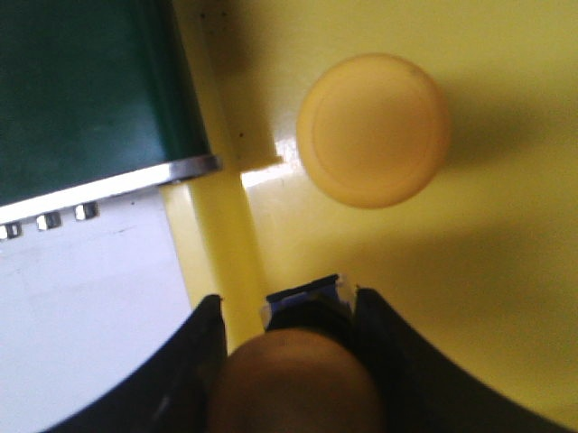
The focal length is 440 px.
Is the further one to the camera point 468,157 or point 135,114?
point 468,157

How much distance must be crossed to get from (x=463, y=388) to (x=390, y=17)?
15.5 cm

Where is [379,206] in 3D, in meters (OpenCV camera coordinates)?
(0.025, 0.000, 0.118)

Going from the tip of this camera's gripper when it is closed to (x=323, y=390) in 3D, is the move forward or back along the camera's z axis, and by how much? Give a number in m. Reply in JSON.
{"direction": "back", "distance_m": 0.033}

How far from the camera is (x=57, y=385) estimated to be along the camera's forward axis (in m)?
0.223

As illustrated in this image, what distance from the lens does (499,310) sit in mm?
186

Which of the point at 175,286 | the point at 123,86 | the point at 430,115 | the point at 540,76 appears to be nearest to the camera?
the point at 430,115

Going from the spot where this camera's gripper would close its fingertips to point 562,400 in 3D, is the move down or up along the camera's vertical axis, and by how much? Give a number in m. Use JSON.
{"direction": "down", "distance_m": 0.049}

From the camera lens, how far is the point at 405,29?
182 millimetres

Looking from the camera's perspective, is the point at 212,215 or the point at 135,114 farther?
the point at 212,215

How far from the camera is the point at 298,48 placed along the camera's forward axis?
189mm

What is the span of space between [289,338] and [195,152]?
6.8cm

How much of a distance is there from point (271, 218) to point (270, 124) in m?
0.041

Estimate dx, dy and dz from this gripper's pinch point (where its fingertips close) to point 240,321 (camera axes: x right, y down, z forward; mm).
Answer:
(-21, 15, 64)

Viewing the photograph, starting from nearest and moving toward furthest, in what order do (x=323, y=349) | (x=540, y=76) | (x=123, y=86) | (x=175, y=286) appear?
(x=323, y=349) → (x=123, y=86) → (x=540, y=76) → (x=175, y=286)

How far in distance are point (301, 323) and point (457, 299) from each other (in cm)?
10.4

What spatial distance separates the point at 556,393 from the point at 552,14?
153mm

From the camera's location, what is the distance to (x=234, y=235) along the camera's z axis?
187 millimetres

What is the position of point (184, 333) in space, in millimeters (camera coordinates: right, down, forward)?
(-21, 26, 92)

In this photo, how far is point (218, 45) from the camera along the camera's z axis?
0.192m

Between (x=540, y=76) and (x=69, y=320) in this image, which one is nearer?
(x=540, y=76)

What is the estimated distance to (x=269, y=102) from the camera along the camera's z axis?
19.3 cm

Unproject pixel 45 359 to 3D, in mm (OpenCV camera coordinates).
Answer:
(-120, 76, 223)

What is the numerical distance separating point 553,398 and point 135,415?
7.33 inches

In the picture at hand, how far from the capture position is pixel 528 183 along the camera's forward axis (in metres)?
0.180

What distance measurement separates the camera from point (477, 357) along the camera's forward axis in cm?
18.9

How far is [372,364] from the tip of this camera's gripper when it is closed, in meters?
0.027
